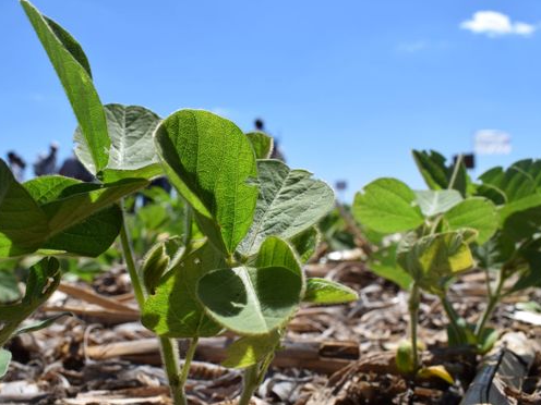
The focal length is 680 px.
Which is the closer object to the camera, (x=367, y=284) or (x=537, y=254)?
(x=537, y=254)

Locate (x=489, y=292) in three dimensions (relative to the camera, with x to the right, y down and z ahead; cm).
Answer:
(41, 17, 130)

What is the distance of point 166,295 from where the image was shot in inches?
23.1

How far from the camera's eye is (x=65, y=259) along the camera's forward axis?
102 inches

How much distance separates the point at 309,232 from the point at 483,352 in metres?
0.67

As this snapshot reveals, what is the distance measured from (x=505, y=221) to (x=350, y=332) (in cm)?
78

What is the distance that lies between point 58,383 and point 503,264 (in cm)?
93

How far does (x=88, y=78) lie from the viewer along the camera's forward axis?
52 cm

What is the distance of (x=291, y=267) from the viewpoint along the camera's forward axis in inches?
21.1

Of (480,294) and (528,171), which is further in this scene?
(480,294)

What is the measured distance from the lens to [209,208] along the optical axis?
552 mm

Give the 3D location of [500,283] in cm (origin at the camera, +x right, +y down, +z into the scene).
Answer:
(43, 15, 130)

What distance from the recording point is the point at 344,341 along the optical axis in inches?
57.7

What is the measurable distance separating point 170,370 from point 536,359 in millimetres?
940

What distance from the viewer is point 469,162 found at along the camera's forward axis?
1.78m

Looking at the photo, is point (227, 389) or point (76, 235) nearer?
point (76, 235)

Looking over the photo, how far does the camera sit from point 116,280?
10.4 feet

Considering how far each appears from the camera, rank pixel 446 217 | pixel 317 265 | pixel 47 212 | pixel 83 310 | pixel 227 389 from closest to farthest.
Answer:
1. pixel 47 212
2. pixel 446 217
3. pixel 227 389
4. pixel 83 310
5. pixel 317 265

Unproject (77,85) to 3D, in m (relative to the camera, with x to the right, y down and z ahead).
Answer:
(-0.15, -0.09, 0.52)

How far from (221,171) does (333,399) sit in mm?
669

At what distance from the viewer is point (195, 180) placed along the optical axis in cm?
54

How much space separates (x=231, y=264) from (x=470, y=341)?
2.69 feet

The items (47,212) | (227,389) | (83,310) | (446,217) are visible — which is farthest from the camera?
(83,310)
